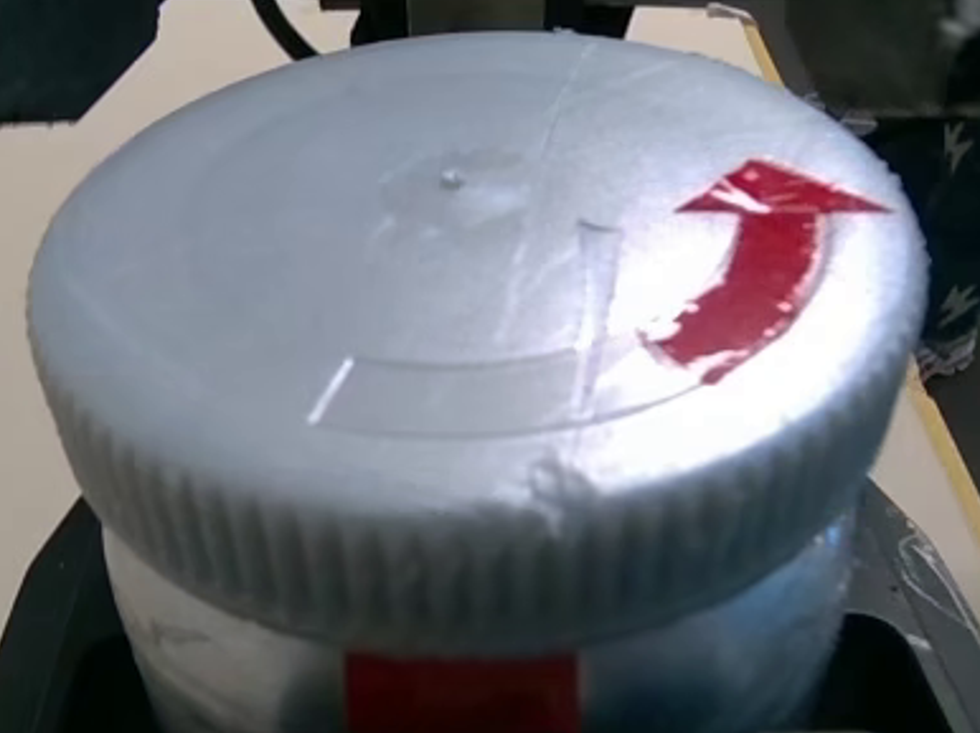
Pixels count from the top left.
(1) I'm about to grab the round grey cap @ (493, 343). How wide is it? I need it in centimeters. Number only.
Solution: 5.6
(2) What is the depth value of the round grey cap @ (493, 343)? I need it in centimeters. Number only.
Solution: 6.1
